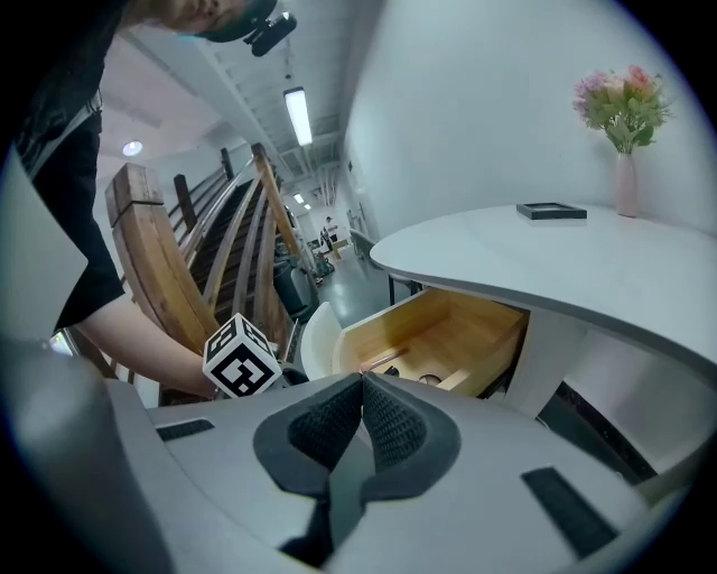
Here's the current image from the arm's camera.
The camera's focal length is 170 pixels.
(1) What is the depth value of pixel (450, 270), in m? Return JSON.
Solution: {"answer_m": 0.150}
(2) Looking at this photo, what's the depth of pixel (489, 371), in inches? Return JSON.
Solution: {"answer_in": 8.0}
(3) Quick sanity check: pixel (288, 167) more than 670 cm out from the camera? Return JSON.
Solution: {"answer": false}
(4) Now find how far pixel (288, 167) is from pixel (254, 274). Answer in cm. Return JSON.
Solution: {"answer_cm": 288.9}
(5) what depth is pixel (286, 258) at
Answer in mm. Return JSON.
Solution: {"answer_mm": 1833}
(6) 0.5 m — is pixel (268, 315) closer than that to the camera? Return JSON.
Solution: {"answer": false}
